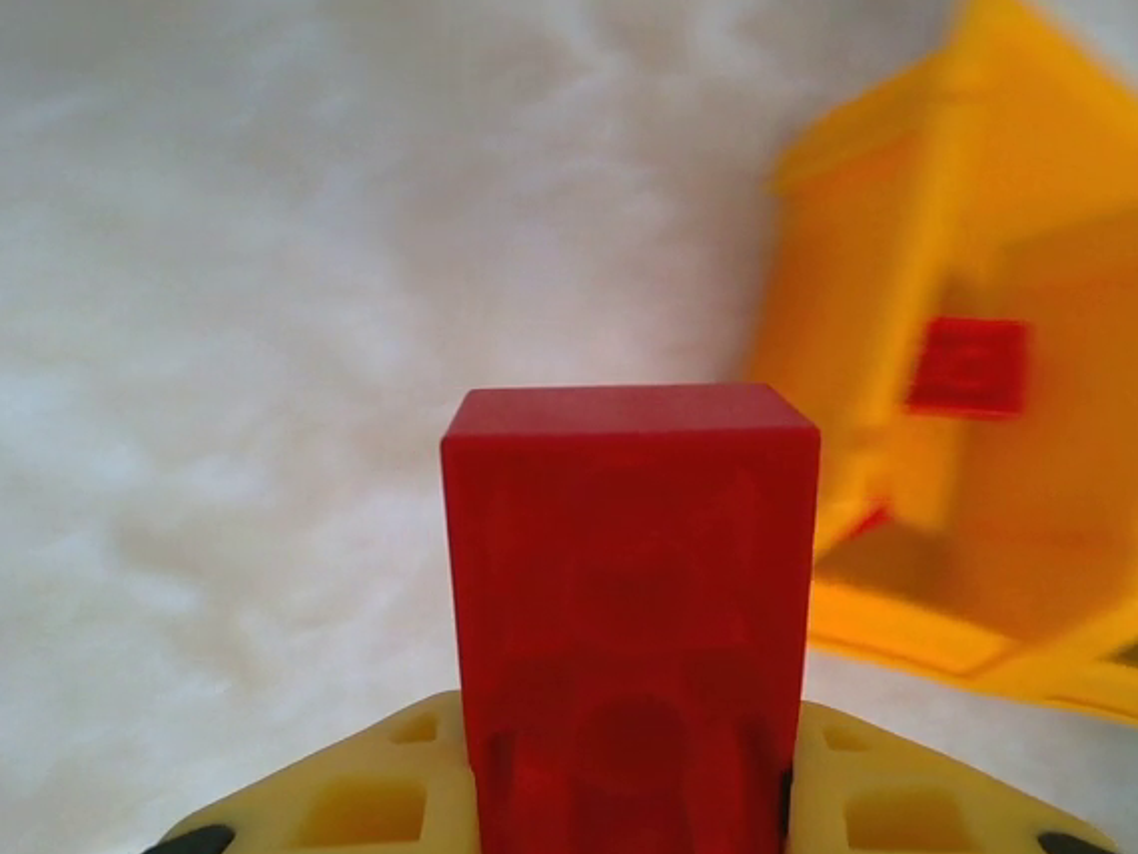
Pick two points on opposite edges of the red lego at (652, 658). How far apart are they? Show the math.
True span ≈ 3.0 cm
Edges: (460, 658), (801, 658)
Span in the image = 801 − 460 = 341 px
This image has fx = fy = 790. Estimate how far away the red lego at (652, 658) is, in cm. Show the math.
Depth = focal length × true span / span in the image = 790 × 3.0 / 341 = 7.0 cm
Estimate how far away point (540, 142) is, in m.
0.228
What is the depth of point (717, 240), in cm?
25.3
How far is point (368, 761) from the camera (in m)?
0.075
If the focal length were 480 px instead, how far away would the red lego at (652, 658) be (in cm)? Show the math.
Depth = focal length × true span / span in the image = 480 × 3.0 / 341 = 4.2 cm
